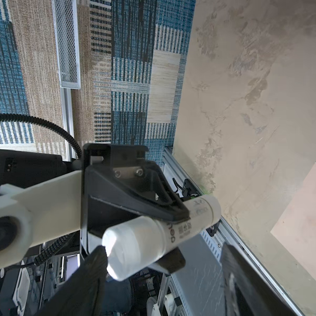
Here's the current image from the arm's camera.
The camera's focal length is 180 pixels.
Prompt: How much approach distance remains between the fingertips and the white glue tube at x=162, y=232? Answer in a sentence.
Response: The white glue tube at x=162, y=232 lies ahead of the gripper tips, along the gripper axis, by 0.5 inches.

